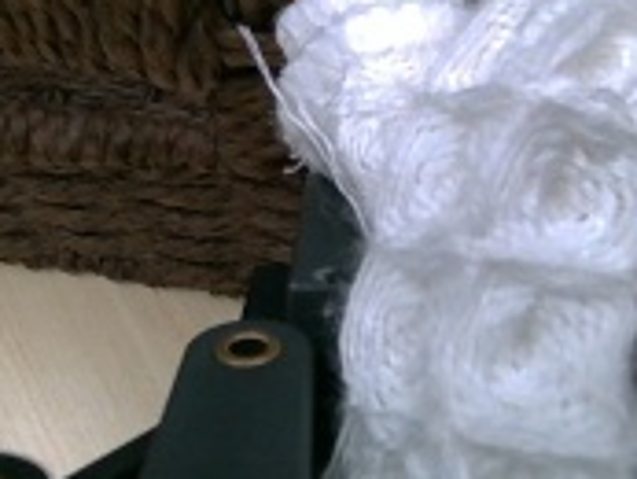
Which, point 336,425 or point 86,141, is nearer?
point 336,425

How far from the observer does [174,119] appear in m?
0.140

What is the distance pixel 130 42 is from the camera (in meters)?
0.108

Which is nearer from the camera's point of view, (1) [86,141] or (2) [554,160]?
(2) [554,160]

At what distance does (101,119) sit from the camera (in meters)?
0.140

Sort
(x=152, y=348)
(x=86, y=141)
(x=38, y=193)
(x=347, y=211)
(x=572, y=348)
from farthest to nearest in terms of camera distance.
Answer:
(x=152, y=348) → (x=38, y=193) → (x=86, y=141) → (x=347, y=211) → (x=572, y=348)

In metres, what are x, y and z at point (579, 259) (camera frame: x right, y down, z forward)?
(0.021, 0.002, 0.065)

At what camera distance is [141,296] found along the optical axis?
203mm

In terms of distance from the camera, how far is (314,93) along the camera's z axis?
3.11 inches

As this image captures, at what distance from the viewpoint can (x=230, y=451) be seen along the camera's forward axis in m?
0.064

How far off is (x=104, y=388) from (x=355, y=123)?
13.6 cm

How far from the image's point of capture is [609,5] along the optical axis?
6.6cm

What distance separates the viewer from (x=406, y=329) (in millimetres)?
68

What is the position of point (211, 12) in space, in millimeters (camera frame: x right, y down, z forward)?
(-14, -30, 103)

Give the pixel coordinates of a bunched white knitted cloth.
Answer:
(539, 274)
